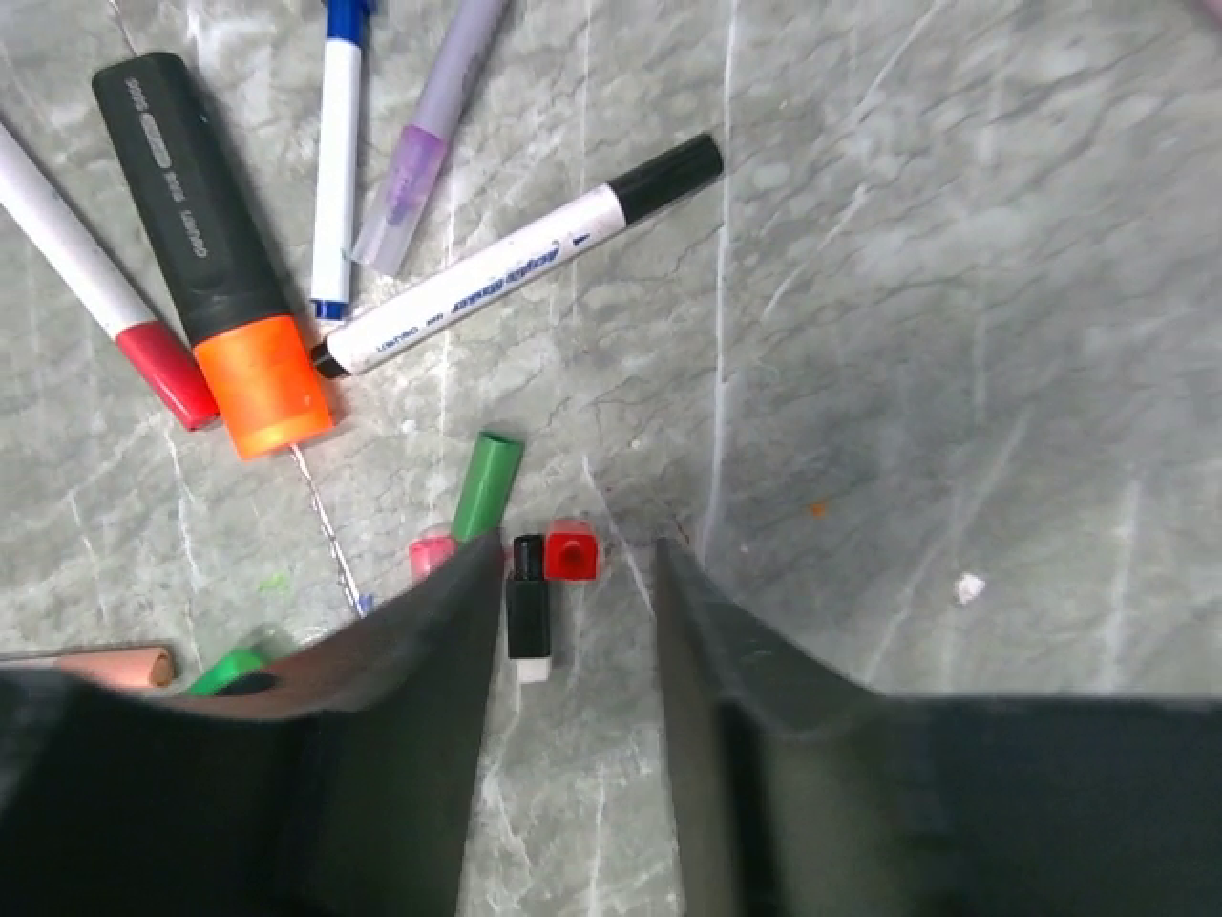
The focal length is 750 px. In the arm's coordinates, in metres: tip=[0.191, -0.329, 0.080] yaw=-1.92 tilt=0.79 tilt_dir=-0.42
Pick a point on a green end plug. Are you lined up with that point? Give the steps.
Green end plug: at (499, 453)
Spot straight below the gripper: (574, 507)
Offset right in the picture ≈ -0.021 m
Offset up in the picture ≈ 0.016 m
Picture right, in the arm's axes = (cos(yaw), sin(yaw)) = (cos(-1.92), sin(-1.92)) = (-0.342, -0.940)
Picture up, in the arm's axes = (-sin(yaw), cos(yaw)) = (0.940, -0.342)
Move = offset right * picture right + offset up * picture up = -0.021 * (-0.342, -0.940) + 0.016 * (0.940, -0.342) = (0.022, 0.014) m
Goal = tip + move = (0.191, -0.329) + (0.022, 0.014) = (0.213, -0.315) m
Distance to move = sqrt(0.022^2 + 0.014^2) = 0.026 m
Lined up (within 0.02 m)? 0.026 >= 0.02, so no
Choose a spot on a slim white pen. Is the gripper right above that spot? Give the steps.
Slim white pen: at (604, 211)
Spot straight below the gripper: (574, 507)
Offset right in the picture ≈ 0.007 m
Offset up in the picture ≈ 0.080 m
Picture right, in the arm's axes = (cos(yaw), sin(yaw)) = (cos(-1.92), sin(-1.92)) = (-0.342, -0.940)
Picture up, in the arm's axes = (-sin(yaw), cos(yaw)) = (0.940, -0.342)
Move = offset right * picture right + offset up * picture up = 0.007 * (-0.342, -0.940) + 0.080 * (0.940, -0.342) = (0.073, -0.034) m
Goal = tip + move = (0.191, -0.329) + (0.073, -0.034) = (0.264, -0.363) m
Distance to move = sqrt(0.073^2 + (-0.034)^2) = 0.081 m
Lined up (within 0.02 m)? 0.081 >= 0.02, so no
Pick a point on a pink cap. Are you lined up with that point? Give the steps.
Pink cap: at (149, 344)
Spot straight below the gripper: (574, 507)
Offset right in the picture ≈ -0.114 m
Offset up in the picture ≈ 0.044 m
Picture right, in the arm's axes = (cos(yaw), sin(yaw)) = (cos(-1.92), sin(-1.92)) = (-0.342, -0.940)
Picture up, in the arm's axes = (-sin(yaw), cos(yaw)) = (0.940, -0.342)
Move = offset right * picture right + offset up * picture up = -0.114 * (-0.342, -0.940) + 0.044 * (0.940, -0.342) = (0.080, 0.092) m
Goal = tip + move = (0.191, -0.329) + (0.080, 0.092) = (0.271, -0.237) m
Distance to move = sqrt(0.080^2 + 0.092^2) = 0.122 m
Lined up (within 0.02 m)? 0.122 >= 0.02, so no
